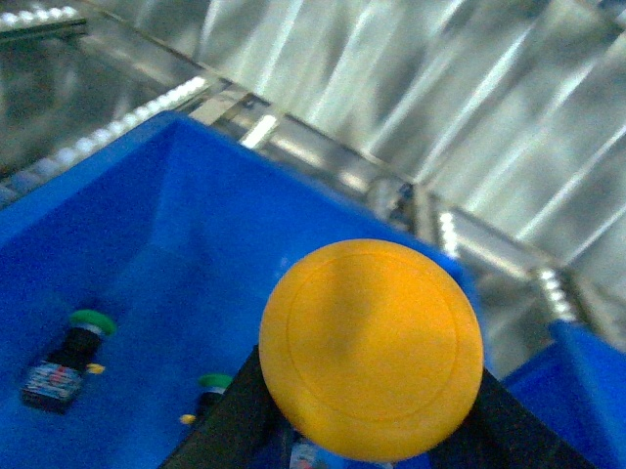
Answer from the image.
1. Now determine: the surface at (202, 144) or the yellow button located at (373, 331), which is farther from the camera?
The surface at (202, 144)
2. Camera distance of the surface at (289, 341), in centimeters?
6.8 cm
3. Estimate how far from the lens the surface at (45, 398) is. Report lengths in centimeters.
28.2 cm
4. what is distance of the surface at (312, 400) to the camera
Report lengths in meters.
0.065 m
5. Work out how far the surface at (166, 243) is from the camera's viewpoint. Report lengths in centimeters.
44.5 cm
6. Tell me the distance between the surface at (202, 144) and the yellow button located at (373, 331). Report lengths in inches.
13.7 in
